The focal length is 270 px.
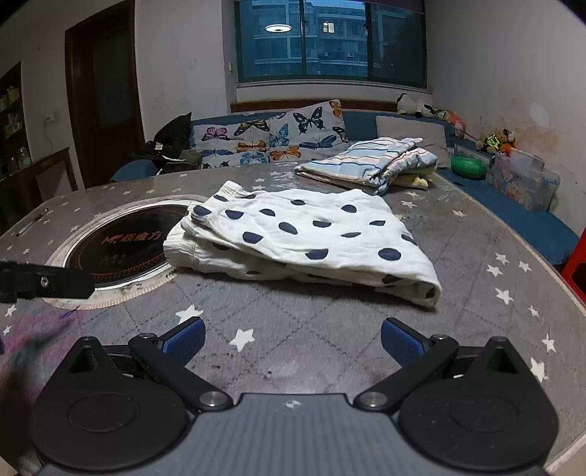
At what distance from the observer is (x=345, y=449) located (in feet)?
0.134

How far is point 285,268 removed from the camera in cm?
25.4

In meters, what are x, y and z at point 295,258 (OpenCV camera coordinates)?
(0.003, 0.004, 0.239)

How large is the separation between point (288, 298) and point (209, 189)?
351mm

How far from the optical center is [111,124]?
2021mm

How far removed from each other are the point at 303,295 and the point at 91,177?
3.027m

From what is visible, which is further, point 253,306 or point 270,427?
point 253,306

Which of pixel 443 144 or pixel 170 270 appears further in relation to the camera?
pixel 443 144

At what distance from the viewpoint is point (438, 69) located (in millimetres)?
2070

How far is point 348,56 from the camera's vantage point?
7.514 feet

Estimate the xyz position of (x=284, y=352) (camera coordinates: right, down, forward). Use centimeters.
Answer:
(-0.5, 7.3, 19.4)

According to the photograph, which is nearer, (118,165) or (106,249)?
(106,249)

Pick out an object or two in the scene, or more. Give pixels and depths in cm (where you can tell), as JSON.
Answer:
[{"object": "black induction hob", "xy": [121, 245], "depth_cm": 35.1}, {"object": "blue sofa", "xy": [359, 121], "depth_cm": 189.0}, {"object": "folded blue-striped cloth", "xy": [370, 161], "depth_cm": 45.3}, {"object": "dark window", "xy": [330, 40]}, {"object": "round grey table", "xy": [330, 348], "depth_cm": 19.5}]

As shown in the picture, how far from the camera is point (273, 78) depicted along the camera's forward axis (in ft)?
7.847

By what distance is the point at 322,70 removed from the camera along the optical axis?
237.8cm

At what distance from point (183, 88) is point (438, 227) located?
7.443 feet

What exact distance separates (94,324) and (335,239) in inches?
10.09

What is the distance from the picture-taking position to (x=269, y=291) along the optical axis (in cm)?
25.4
